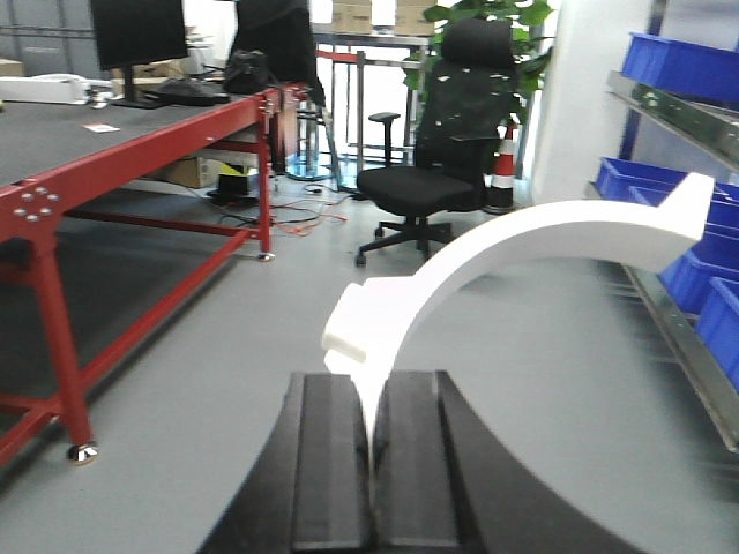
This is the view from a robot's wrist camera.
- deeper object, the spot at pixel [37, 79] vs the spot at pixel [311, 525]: the spot at pixel [37, 79]
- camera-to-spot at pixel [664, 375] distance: 1.98 metres
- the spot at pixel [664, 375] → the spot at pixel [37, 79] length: 2.32 metres
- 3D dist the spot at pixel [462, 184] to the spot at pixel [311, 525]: 2.57 metres
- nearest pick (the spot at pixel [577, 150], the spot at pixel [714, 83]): the spot at pixel [714, 83]
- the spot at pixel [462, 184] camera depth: 2.58 metres
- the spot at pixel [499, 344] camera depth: 2.11 metres
